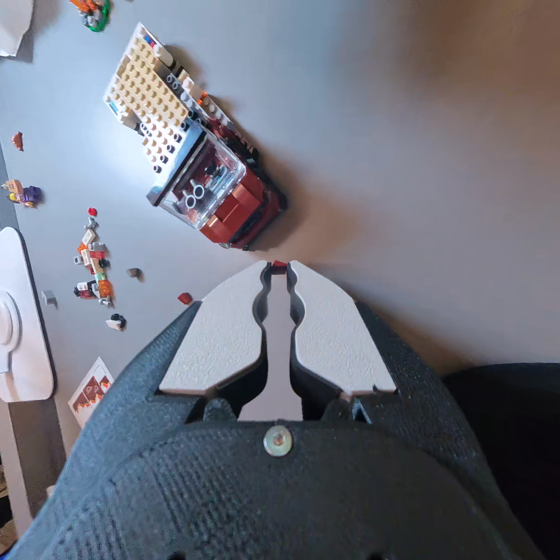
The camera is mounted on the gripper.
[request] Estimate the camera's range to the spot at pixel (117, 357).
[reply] Approx. 24.5 cm.
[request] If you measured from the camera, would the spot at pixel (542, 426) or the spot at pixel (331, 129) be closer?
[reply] The spot at pixel (542, 426).
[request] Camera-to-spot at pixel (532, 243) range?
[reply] Approx. 11.5 cm.
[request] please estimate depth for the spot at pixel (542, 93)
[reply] Approx. 10.9 cm.
